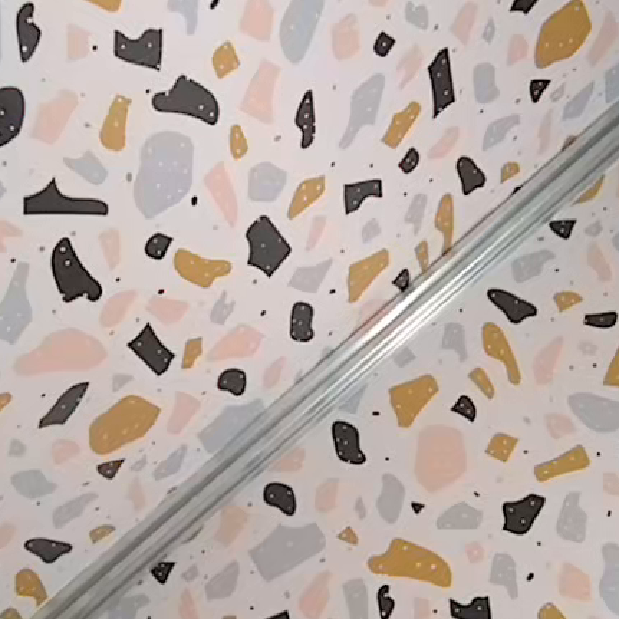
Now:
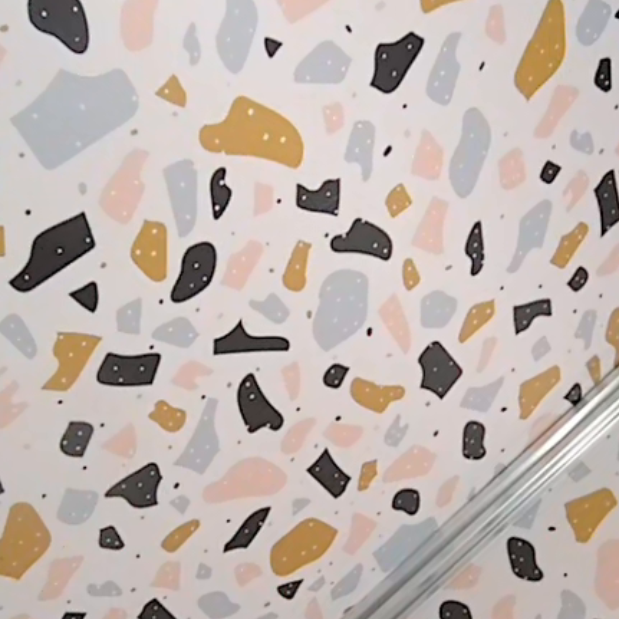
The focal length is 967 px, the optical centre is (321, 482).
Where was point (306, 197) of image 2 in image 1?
[125, 46]
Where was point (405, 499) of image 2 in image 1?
[231, 379]
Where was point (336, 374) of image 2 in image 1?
[159, 244]
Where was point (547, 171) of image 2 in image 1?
[381, 43]
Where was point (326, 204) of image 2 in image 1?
[148, 57]
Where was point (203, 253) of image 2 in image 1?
[9, 99]
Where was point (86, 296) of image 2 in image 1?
out of view
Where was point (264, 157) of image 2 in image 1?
out of view
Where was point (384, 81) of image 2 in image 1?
out of view
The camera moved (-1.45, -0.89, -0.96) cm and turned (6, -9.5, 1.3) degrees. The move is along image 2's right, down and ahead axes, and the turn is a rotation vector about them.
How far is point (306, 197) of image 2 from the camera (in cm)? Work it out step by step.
In image 1: (125, 46)
Lens distortion: small, but non-square pixels can throw off triangulation
Estimated depth ≈ 66.2 cm
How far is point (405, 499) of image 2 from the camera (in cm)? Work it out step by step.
In image 1: (231, 379)
Lens distortion: small, but non-square pixels can throw off triangulation
Estimated depth ≈ 88.4 cm
